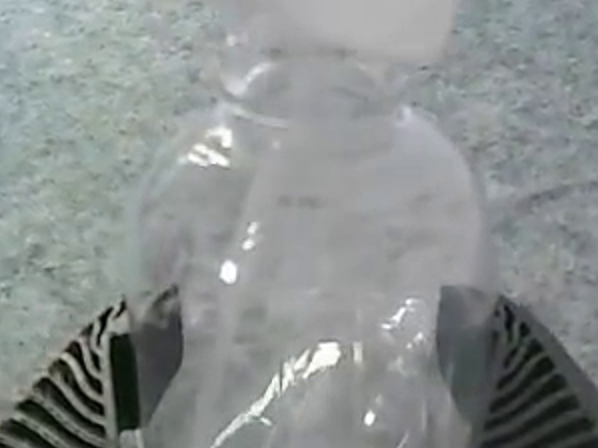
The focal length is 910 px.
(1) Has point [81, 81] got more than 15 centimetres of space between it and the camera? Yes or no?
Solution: yes
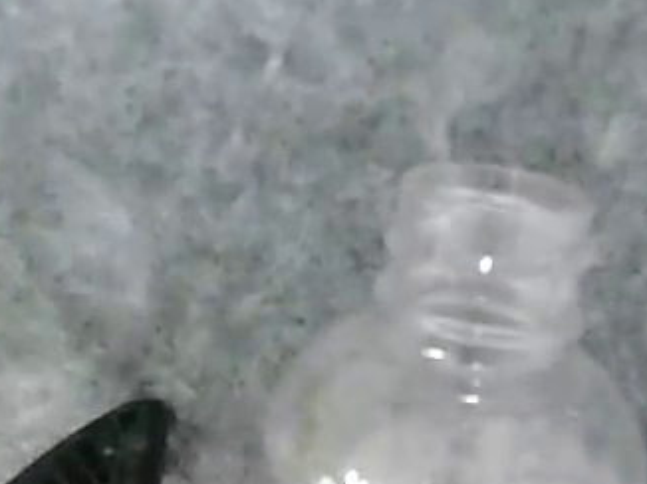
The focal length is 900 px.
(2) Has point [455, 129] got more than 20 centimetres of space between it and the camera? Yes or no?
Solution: no
